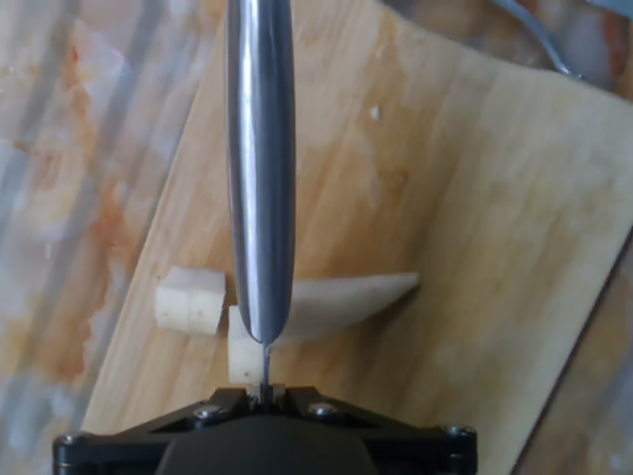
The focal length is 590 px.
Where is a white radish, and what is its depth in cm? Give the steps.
Position in the image: (191, 288)
Endpoints: (185, 331), (193, 270)
Size in the image = sqrt((193 - 185)^2 + (331 - 270)^2) = 62 px
Actual size: about 3.2 cm
Distance from the camera = focal length * actual size / size in the image = 590 * 3.2 / 62 = 30.5 cm
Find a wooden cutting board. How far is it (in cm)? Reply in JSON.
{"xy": [479, 165], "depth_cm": 30.9}
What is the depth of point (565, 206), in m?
0.313
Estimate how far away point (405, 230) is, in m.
0.316
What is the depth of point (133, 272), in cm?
33.8
